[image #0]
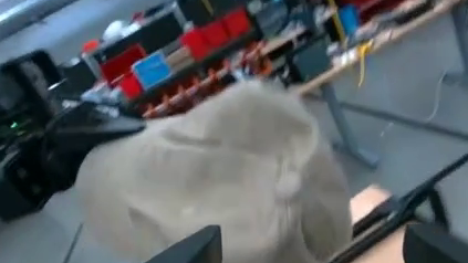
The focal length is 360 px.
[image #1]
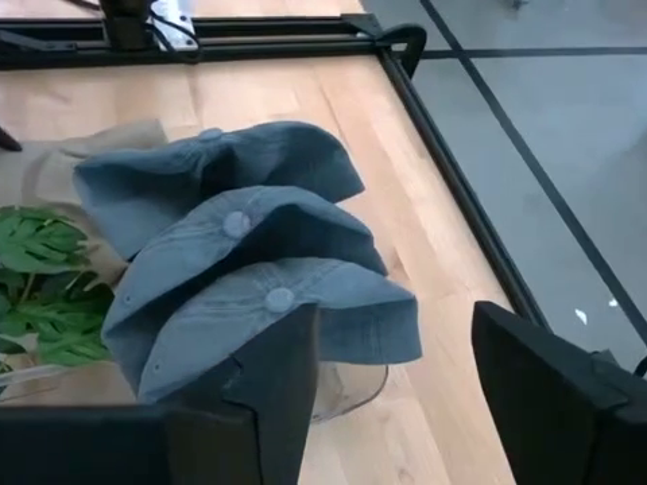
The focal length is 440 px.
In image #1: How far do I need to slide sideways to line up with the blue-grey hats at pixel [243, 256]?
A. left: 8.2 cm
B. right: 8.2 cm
A. left: 8.2 cm

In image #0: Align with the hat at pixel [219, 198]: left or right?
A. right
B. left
B. left

